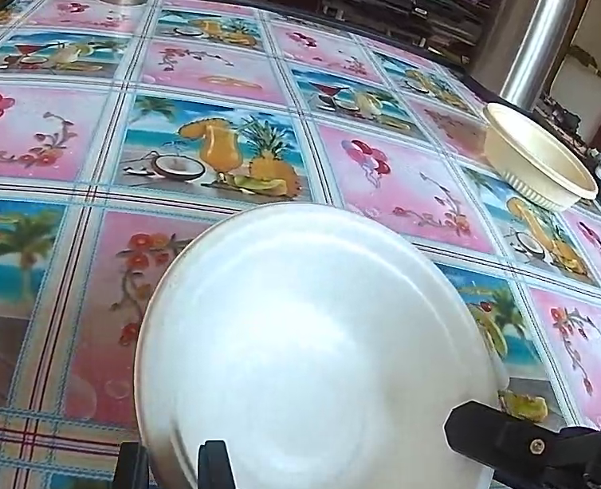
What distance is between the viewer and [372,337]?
179mm

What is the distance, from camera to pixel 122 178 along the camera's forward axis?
27.2cm

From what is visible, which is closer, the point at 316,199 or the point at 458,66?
the point at 316,199

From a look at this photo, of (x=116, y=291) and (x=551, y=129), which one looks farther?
(x=551, y=129)

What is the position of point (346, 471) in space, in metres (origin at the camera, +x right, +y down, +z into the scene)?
(0.019, 0.077, 0.158)

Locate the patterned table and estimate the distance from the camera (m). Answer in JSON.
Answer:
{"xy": [218, 108], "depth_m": 0.371}

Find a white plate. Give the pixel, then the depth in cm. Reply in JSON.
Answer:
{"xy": [314, 396], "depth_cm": 16.7}

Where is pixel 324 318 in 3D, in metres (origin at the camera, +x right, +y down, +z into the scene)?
(0.009, 0.026, 0.174)

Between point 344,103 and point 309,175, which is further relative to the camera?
point 344,103

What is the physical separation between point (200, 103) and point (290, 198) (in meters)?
0.123

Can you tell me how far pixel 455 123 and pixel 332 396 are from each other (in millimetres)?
462

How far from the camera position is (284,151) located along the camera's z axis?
347 millimetres

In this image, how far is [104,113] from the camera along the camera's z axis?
324mm

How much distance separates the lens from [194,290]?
0.139 meters

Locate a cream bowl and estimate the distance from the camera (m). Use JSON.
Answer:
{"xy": [541, 164], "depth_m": 0.407}

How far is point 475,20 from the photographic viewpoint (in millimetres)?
1967

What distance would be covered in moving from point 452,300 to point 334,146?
0.724 ft

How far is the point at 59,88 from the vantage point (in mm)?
336

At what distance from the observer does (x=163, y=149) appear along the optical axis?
1.010 ft
